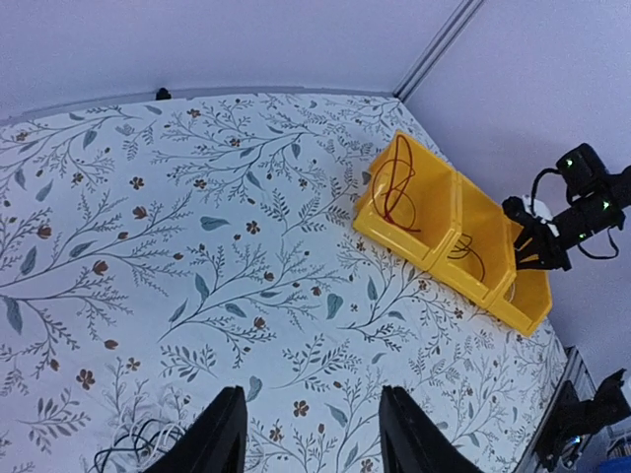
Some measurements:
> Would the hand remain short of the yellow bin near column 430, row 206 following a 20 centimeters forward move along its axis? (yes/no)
yes
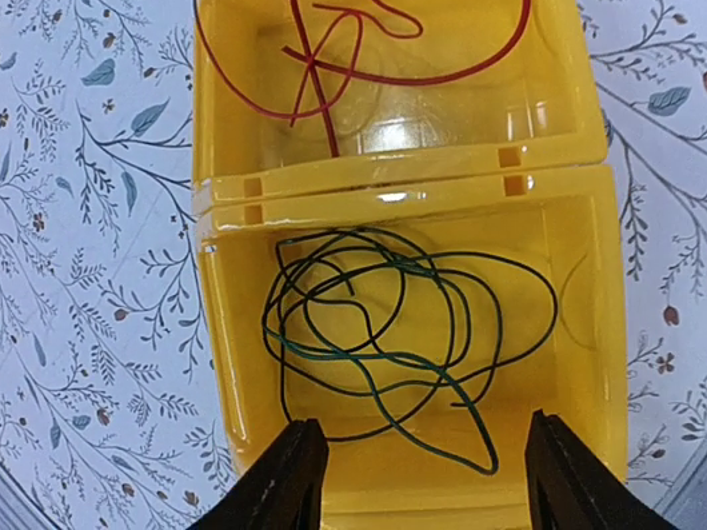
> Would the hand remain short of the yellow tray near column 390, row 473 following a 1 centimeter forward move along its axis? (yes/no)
yes
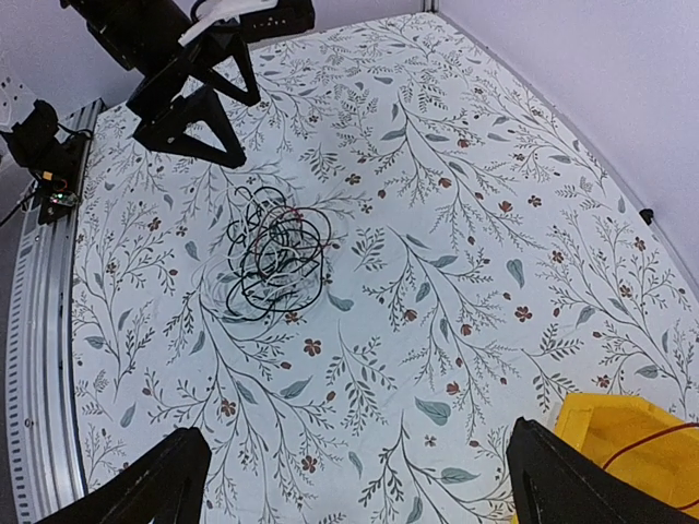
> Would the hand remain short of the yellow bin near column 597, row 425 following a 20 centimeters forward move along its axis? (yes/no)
no
